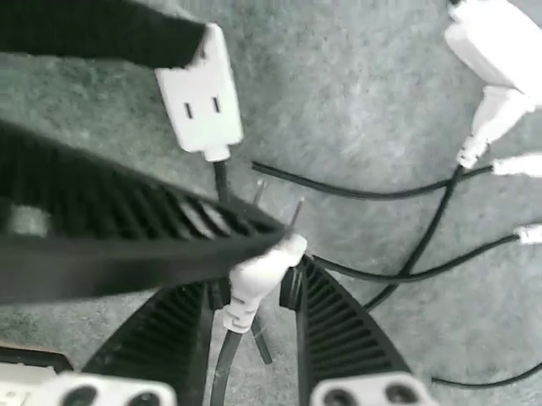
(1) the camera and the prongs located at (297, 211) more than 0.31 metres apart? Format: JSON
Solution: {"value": false}
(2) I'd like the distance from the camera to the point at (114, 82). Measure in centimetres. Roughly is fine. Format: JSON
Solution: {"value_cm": 17}
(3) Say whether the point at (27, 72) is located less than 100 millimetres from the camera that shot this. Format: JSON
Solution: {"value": false}
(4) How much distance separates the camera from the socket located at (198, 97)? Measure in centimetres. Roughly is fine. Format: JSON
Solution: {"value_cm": 16}
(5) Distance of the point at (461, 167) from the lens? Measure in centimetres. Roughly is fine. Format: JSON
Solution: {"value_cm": 19}
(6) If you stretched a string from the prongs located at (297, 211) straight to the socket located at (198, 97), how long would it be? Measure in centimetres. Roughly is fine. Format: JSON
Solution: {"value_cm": 8}
